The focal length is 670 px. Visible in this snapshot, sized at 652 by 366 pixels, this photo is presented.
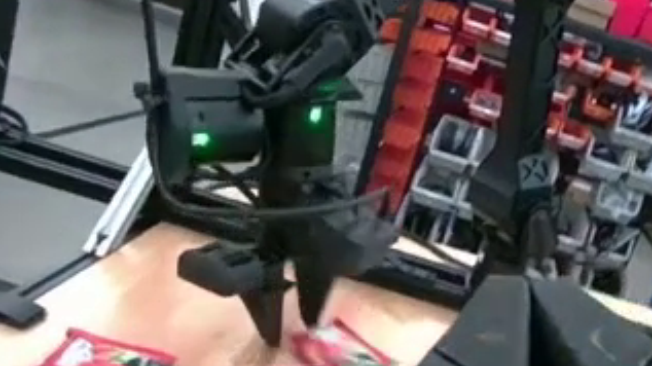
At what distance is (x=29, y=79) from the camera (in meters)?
3.798

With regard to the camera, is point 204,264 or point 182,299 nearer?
point 204,264

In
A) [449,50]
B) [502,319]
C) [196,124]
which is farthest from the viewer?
[449,50]

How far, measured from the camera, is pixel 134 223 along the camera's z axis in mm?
719

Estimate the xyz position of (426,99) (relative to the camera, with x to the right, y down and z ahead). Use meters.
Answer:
(0.380, -0.310, 2.465)

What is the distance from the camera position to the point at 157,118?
18.34 inches

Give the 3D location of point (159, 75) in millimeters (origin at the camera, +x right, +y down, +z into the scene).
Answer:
(-105, -70, 463)

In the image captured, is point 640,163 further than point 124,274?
Yes

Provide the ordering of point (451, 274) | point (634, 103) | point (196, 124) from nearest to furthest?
point (196, 124) < point (451, 274) < point (634, 103)

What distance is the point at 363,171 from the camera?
2.698 m

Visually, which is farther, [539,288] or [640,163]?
[640,163]

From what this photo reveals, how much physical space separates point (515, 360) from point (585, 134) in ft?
7.191

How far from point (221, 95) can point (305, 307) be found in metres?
0.201

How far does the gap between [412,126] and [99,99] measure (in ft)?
6.260

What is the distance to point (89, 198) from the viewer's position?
75.3 cm

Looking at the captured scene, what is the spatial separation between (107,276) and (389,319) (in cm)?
24.8

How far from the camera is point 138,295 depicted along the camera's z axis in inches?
23.13

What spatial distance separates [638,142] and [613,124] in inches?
3.93

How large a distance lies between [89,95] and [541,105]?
3.459 metres

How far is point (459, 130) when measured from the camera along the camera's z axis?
93.48 inches

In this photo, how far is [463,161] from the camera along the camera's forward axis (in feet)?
7.724

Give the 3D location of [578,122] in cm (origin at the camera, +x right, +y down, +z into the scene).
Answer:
(83.5, -20.1, 209.7)

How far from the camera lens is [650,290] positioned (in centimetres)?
258.2
